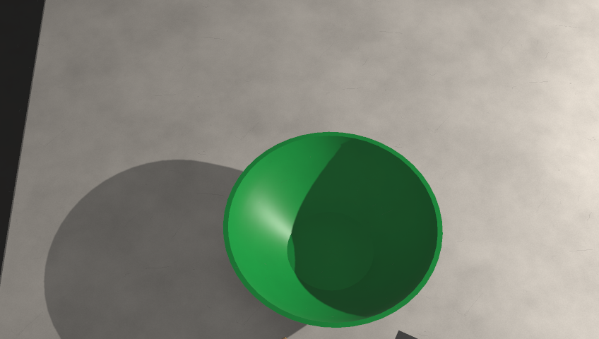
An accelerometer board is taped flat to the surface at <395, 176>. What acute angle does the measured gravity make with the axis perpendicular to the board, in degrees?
52
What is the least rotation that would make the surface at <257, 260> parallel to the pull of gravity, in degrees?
45
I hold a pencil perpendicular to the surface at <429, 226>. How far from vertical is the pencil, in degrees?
56
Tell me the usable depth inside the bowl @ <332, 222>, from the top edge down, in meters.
0.049
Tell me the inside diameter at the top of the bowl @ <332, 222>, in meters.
0.161
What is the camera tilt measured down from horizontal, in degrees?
59
